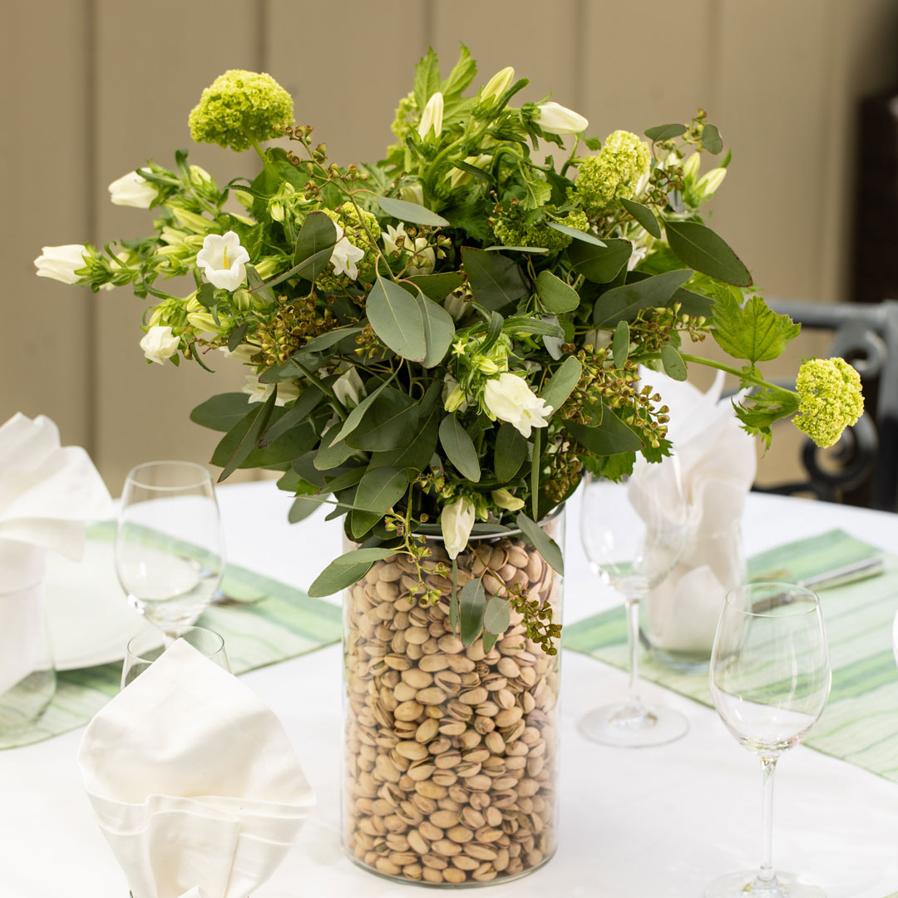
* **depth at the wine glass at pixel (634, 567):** 1.4 metres.
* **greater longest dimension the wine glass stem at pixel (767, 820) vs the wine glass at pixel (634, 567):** The wine glass.
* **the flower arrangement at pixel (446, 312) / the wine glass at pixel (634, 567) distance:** 0.4 metres.
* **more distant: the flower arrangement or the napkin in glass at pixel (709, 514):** The napkin in glass.
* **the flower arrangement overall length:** 0.5 metres.
